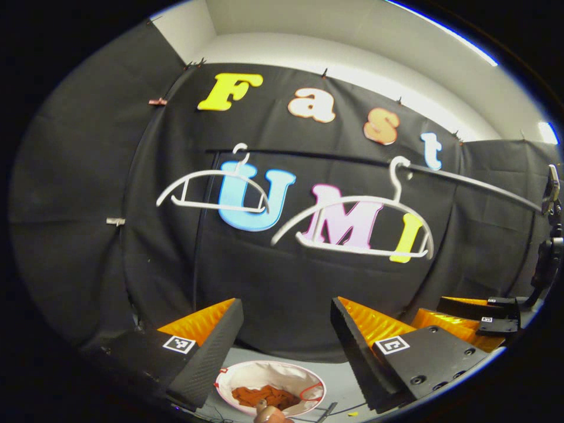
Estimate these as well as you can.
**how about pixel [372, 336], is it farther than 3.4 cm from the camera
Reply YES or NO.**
YES

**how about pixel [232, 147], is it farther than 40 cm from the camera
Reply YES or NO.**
YES

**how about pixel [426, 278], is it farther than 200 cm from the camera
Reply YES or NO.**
NO

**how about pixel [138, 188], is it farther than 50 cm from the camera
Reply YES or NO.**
YES

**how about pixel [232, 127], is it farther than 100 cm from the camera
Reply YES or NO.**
NO

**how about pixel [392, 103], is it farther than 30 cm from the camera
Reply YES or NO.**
YES

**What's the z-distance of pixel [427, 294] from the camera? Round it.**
Around 78 cm

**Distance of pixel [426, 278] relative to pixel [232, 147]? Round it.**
Around 136 cm

